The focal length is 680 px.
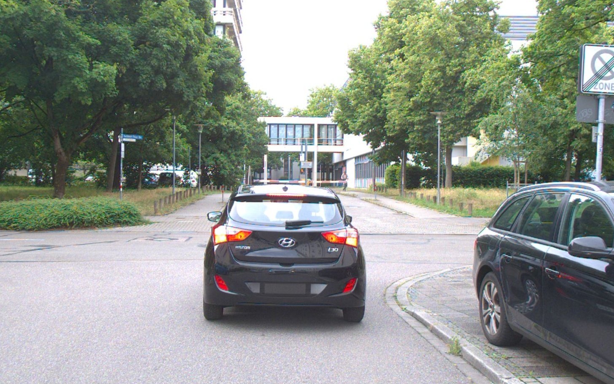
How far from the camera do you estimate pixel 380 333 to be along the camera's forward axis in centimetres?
701

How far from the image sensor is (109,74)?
78.5 ft

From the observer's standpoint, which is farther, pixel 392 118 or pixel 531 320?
pixel 392 118

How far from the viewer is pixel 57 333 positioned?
6883 mm

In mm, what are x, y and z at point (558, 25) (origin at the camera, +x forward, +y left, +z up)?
(27393, -9998, 6323)

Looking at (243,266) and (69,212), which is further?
(69,212)

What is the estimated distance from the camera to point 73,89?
23681 mm

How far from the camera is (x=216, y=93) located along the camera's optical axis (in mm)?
33556

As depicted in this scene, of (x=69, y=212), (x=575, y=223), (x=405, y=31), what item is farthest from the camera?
(x=405, y=31)

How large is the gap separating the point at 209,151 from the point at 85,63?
99.5 feet

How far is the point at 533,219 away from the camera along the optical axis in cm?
603

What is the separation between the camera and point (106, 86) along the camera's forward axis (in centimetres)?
2399

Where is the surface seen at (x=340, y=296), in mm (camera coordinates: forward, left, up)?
(6931, -335, -1008)

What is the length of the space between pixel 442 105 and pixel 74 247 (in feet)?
94.1

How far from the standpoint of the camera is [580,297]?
4.85 metres

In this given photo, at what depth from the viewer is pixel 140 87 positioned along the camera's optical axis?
26054mm

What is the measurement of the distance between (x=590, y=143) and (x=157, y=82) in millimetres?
26710

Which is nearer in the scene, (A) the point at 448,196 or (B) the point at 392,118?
(A) the point at 448,196

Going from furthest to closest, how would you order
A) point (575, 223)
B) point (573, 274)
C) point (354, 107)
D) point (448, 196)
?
point (354, 107), point (448, 196), point (575, 223), point (573, 274)

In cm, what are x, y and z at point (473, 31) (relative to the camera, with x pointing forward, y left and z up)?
(4125, -1003, 922)

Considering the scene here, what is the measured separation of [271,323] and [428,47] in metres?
37.0

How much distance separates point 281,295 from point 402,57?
140 feet

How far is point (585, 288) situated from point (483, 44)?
37311mm
